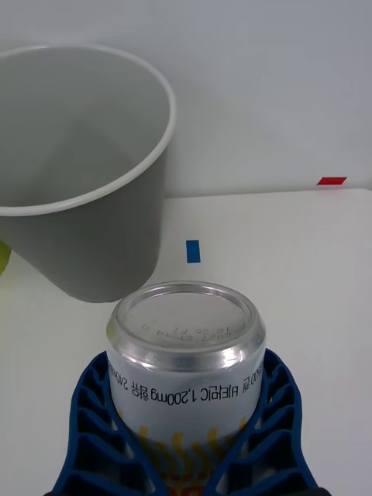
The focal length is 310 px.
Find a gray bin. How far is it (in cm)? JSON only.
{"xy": [77, 178], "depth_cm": 42.0}
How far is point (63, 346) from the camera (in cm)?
37.2
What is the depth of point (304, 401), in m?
0.346
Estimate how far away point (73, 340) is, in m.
0.376
